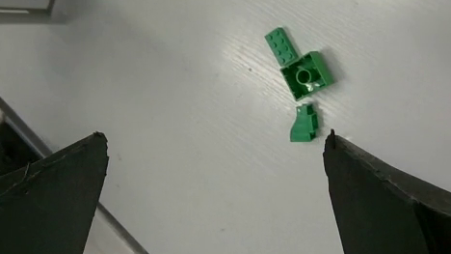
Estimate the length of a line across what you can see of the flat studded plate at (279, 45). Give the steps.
Physical size ≈ 3.4 cm
Opposite edges: (272, 30), (290, 63)
Size in the image = √((290 − 272)² + (63 − 30)²) = 38 px
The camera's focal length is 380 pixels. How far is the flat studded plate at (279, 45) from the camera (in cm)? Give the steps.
Depth = focal length × physical size / size in the image = 380 × 3.4 / 38 = 34.0 cm
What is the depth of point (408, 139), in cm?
30.2
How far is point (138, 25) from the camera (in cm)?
43.7
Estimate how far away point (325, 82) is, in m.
0.309
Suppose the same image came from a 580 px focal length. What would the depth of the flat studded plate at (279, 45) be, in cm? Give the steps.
Depth = focal length × physical size / size in the image = 580 × 3.4 / 38 = 51.9 cm
